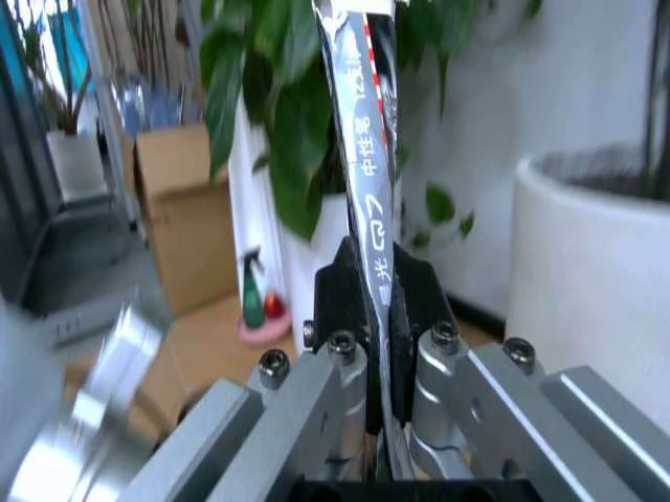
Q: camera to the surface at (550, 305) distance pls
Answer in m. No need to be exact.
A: 0.40
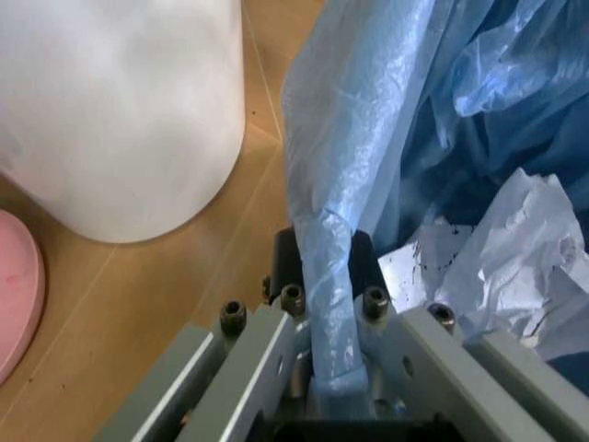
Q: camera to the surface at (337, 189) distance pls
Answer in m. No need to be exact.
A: 0.10
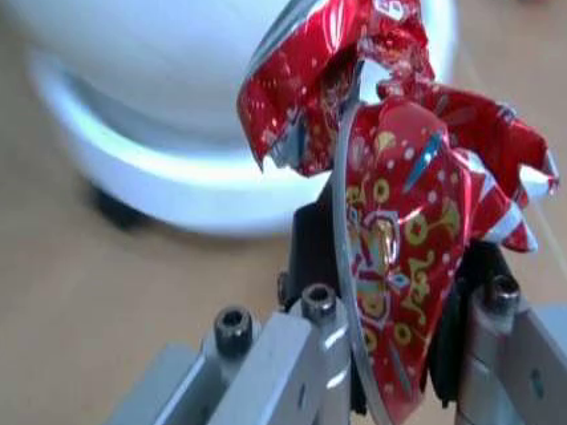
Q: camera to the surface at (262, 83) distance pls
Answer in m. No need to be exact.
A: 0.11
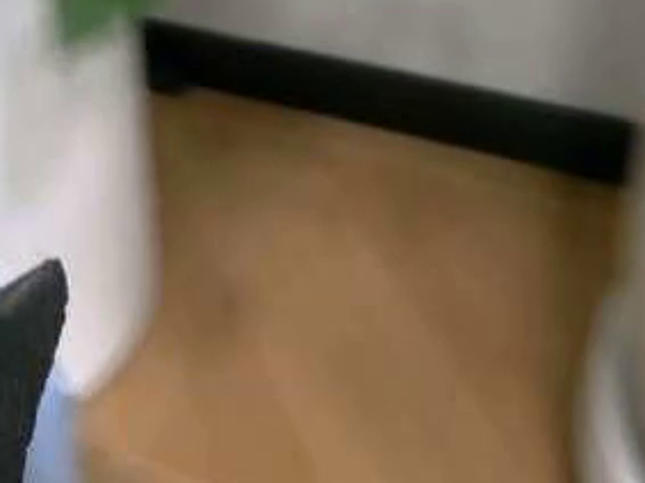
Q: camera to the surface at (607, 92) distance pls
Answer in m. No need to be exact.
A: 0.81
